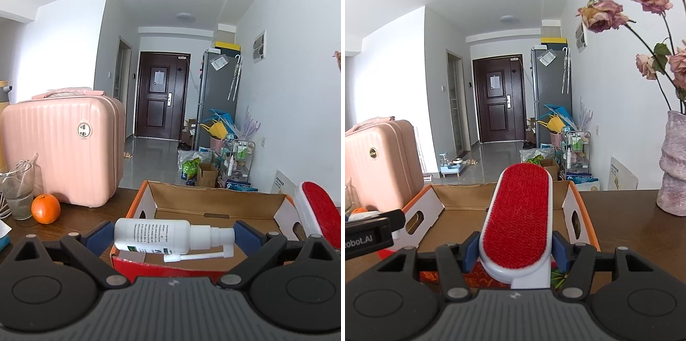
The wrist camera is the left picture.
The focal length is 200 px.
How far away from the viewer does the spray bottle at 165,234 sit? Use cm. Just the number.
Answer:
13.8
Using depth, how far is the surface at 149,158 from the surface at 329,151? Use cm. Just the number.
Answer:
280.6
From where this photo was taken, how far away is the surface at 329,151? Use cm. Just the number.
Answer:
75.9
